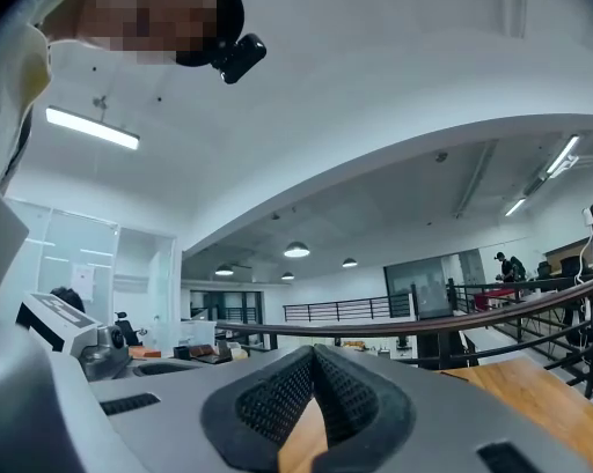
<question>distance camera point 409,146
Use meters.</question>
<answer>1.129 m</answer>
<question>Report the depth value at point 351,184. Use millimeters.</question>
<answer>3908 mm</answer>
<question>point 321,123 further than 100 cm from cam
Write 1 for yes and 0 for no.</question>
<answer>1</answer>
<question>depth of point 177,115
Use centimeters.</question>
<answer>233.5 cm</answer>
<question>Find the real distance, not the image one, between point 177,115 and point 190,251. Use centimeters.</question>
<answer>238.9 cm</answer>
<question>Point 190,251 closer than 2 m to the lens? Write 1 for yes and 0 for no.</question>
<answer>0</answer>
